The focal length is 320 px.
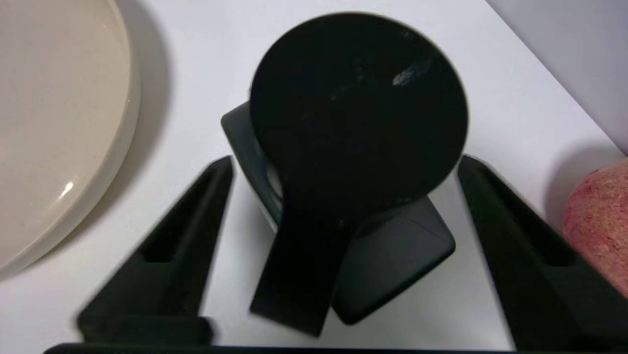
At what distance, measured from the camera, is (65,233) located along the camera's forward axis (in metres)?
0.16

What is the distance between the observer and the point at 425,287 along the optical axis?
185mm

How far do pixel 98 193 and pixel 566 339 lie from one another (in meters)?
0.20

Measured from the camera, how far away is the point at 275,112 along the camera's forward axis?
0.07 meters

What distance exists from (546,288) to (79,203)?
0.19 m

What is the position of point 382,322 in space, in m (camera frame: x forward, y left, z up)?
(0.177, -0.037, -0.078)

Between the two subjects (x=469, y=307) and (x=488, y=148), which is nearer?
(x=469, y=307)

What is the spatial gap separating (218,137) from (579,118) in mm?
253

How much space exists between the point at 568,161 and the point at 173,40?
284 mm

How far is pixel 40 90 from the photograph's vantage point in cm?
19.3

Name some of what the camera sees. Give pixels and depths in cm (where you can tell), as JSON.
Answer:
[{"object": "plate", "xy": [59, 123], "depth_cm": 18.9}, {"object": "bottle", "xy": [392, 261]}]

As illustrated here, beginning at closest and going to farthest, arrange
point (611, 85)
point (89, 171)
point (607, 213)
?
point (607, 213), point (89, 171), point (611, 85)

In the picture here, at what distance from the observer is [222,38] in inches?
8.73

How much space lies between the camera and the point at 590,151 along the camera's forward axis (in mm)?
222

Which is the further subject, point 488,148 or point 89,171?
point 488,148

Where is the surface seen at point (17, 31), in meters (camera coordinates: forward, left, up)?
(0.202, 0.189, 0.095)

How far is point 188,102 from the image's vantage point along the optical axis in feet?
0.67

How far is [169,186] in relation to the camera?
0.19 meters
